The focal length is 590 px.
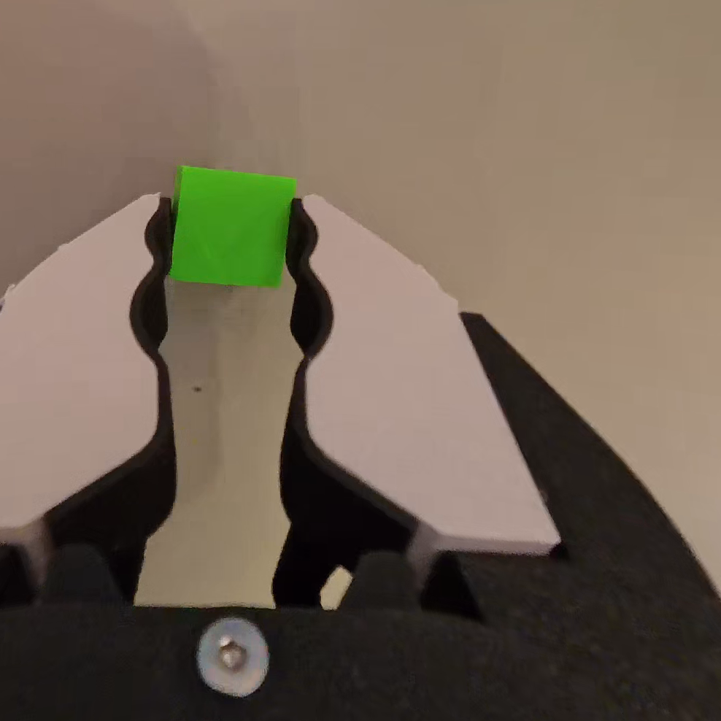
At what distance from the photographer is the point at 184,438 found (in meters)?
0.182

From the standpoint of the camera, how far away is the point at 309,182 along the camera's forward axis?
0.558 ft

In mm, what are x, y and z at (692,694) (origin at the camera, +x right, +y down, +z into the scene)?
(26, 27, 65)

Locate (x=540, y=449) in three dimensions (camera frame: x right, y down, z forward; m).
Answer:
(0.020, 0.009, 0.082)

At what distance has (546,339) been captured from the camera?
0.693 feet

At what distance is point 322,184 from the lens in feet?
0.564

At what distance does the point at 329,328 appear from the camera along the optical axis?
91 mm

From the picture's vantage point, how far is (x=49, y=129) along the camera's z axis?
5.55 inches

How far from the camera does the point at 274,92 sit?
15.8 cm

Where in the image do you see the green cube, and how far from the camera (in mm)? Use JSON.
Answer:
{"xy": [230, 229], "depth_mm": 124}

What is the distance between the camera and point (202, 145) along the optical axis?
156 mm
